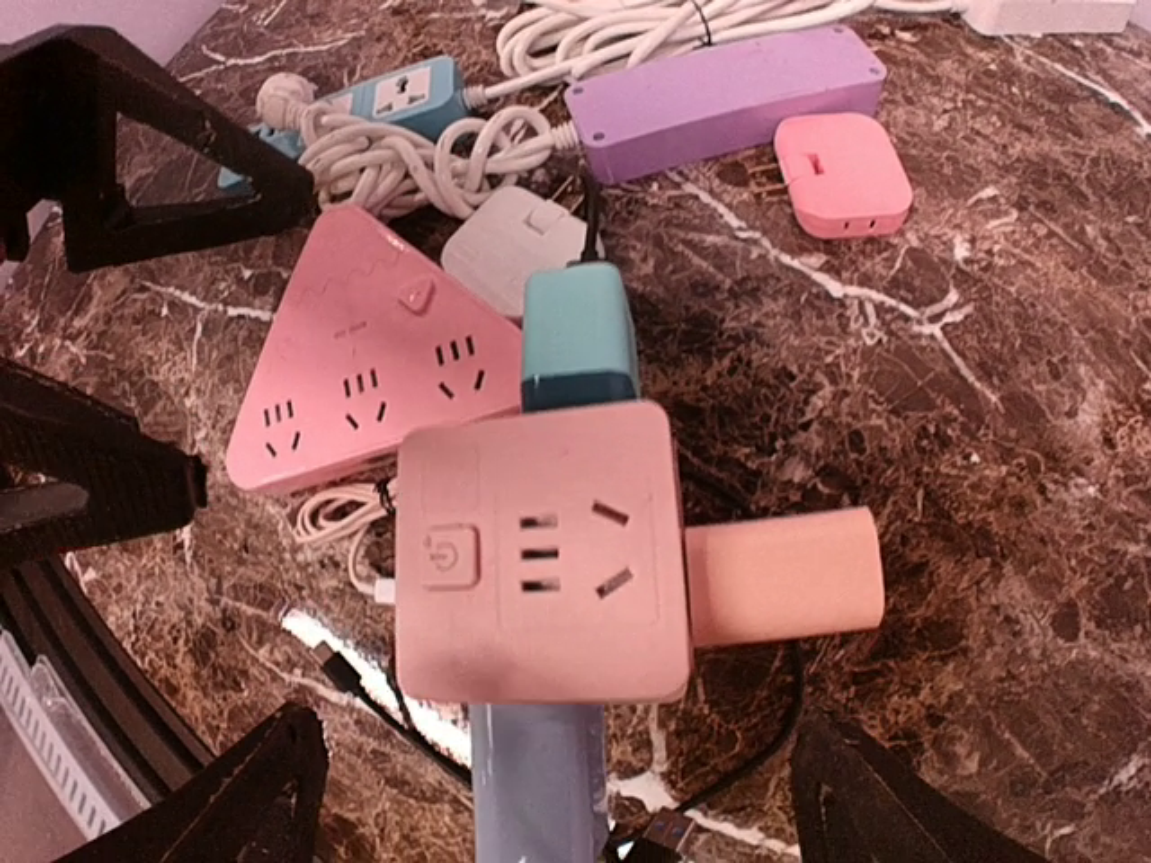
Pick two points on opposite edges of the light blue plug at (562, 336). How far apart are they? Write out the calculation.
Actual size ~ 2.7 cm
Opposite edges: (523, 342), (632, 328)
Apparent size = sqrt((632 - 523)**2 + (342 - 328)**2) = 110 px
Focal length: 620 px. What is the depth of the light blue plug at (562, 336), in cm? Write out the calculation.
Depth = focal length * actual size / apparent size = 620 * 2.7 / 110 = 15.2 cm
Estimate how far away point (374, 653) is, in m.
0.24
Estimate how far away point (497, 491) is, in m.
0.12
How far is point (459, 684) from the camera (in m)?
0.11
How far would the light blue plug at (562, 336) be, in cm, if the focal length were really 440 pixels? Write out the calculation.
Depth = focal length * actual size / apparent size = 440 * 2.7 / 110 = 10.8 cm
